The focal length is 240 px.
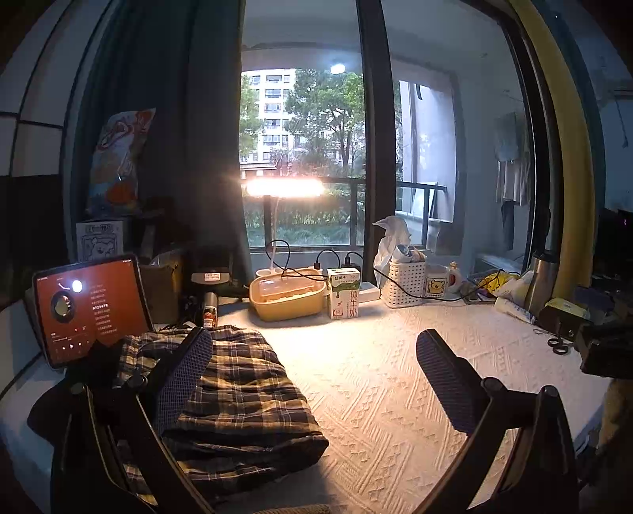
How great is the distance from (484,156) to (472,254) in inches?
38.12

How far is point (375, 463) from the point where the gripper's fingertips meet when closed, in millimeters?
204

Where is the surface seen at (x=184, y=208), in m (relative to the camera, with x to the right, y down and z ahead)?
(-0.303, -0.125, 0.500)

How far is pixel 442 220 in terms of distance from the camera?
2172 millimetres

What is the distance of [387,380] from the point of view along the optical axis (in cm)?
33.0

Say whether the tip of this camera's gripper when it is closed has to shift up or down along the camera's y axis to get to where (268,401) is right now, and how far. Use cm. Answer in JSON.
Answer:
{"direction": "down", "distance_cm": 12.2}

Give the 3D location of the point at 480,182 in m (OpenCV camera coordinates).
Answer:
(1.514, -0.729, 1.765)

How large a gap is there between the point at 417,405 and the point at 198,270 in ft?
1.614

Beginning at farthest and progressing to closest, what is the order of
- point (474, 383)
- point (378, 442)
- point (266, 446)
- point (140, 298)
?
point (140, 298)
point (378, 442)
point (266, 446)
point (474, 383)

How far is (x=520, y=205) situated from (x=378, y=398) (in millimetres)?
1821

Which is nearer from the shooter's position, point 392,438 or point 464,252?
point 392,438

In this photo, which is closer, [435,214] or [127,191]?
[127,191]

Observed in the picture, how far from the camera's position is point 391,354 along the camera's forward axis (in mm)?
395

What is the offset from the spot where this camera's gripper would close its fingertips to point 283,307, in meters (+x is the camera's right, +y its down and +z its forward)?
(-0.064, 0.059, 0.363)

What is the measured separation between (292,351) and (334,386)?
0.367ft

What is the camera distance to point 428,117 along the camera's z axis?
2165 millimetres

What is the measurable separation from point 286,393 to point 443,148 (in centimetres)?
257.1

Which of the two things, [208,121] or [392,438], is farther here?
[208,121]

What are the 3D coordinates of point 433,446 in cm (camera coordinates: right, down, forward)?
(13.9, 21.7, 20.1)

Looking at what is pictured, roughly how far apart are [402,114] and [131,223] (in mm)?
3150

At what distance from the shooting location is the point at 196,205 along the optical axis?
496 millimetres

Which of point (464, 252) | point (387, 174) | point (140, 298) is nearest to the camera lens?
point (140, 298)

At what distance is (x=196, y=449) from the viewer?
158mm

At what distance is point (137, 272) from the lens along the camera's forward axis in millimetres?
370

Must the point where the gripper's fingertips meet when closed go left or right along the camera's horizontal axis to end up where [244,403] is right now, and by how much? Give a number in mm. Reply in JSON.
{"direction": "left", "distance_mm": 77}

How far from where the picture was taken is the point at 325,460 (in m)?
0.201

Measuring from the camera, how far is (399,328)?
0.475 m
